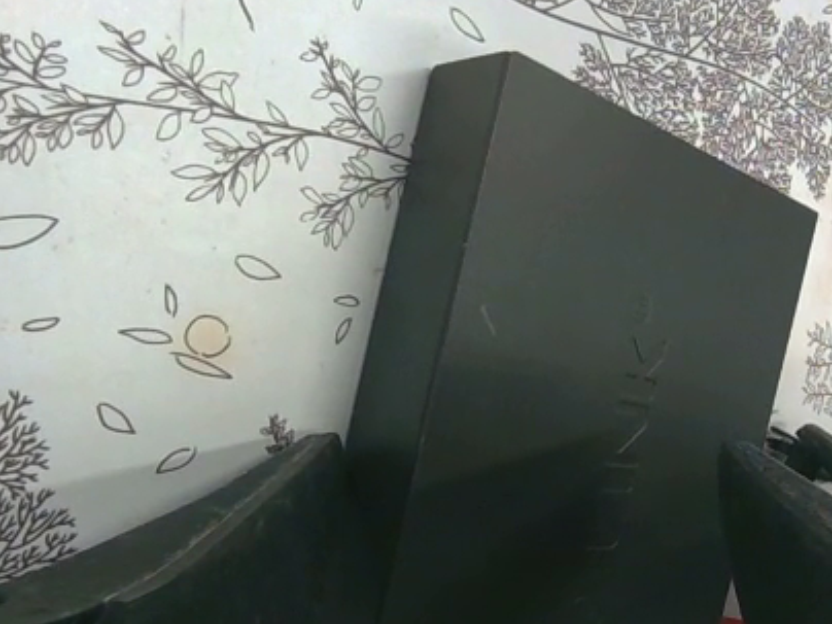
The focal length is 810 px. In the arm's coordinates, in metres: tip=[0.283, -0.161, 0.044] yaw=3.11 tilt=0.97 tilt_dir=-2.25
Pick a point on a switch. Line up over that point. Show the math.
Switch: pixel (552, 456)
Going straight down, the gripper lands at: (524, 455)
Offset right in the image: about 0.008 m
Offset up in the image: about -0.002 m
Image right, in the arm's axes = (cos(yaw), sin(yaw)) = (cos(3.11), sin(3.11)) = (-1.000, 0.032)
Image up, in the arm's axes = (-sin(yaw), cos(yaw)) = (-0.032, -1.000)
Move = offset right * image right + offset up * image up = 0.008 * (-1.000, 0.032) + (-0.002) * (-0.032, -1.000) = (-0.008, 0.002) m
New position = tip + move = (0.283, -0.161) + (-0.008, 0.002) = (0.275, -0.159) m
Length of the move = sqrt((-0.008)^2 + 0.002^2) = 0.008 m
Lined up before moving (within 0.02 m)? 0.008 < 0.02, so yes
